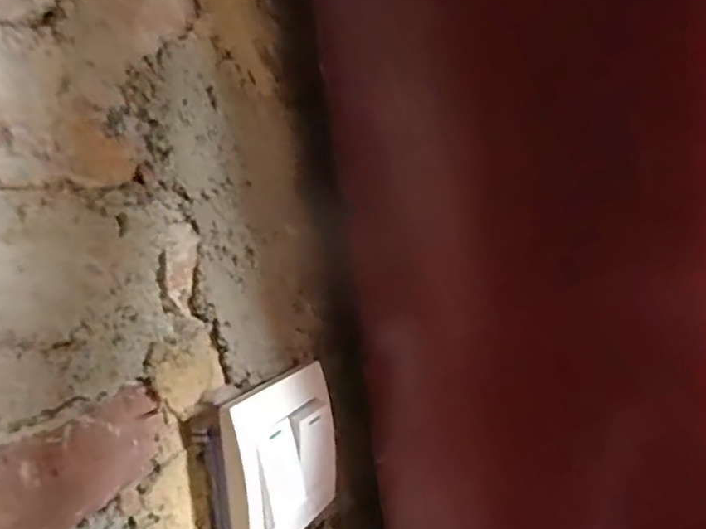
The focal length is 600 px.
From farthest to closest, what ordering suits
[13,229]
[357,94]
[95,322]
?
[357,94], [95,322], [13,229]

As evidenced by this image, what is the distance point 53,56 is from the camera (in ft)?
0.82

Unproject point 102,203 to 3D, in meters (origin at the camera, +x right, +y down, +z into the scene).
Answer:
(-0.105, -0.025, 0.261)

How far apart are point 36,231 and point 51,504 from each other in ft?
0.33

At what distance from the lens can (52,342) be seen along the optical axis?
23.3 centimetres

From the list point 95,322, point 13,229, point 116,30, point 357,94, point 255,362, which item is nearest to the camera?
point 13,229

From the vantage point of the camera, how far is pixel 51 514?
0.734ft

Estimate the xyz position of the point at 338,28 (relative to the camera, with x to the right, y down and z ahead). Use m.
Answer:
(-0.016, -0.268, 0.689)

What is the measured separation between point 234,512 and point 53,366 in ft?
0.35

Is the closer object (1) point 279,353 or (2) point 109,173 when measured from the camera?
(2) point 109,173

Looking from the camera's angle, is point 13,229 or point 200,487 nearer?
point 13,229

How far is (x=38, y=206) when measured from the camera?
234 millimetres

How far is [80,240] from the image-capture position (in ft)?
0.82

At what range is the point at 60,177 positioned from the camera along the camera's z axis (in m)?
0.25

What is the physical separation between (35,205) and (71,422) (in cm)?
8.3

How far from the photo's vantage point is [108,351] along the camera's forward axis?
0.834 feet

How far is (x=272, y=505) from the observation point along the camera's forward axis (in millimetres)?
292

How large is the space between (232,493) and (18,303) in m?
0.12

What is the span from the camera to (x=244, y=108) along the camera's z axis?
1.147 feet

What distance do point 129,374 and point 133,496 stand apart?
0.167ft

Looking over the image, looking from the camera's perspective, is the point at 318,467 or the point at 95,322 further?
the point at 318,467

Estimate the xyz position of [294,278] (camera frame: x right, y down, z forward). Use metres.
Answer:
(-0.037, 0.009, 0.378)

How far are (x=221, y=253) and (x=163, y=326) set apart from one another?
0.05 meters
